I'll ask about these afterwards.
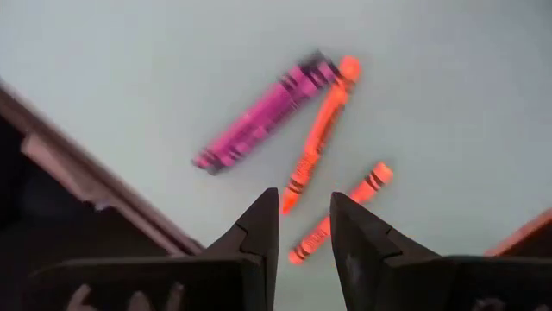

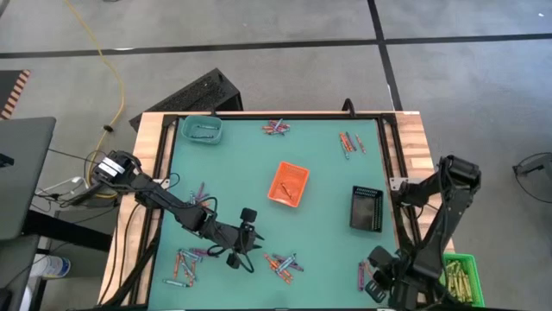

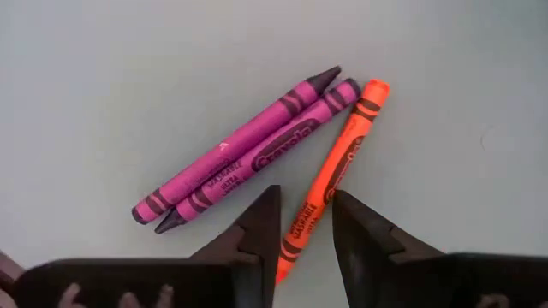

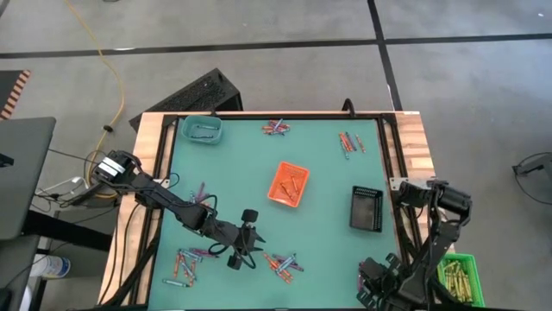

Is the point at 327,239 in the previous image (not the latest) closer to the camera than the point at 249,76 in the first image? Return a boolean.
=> true
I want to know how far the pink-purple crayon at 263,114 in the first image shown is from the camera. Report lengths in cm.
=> 14.9 centimetres
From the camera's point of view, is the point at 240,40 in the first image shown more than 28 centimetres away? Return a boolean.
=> false
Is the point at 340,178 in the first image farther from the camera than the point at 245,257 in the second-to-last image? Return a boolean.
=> true
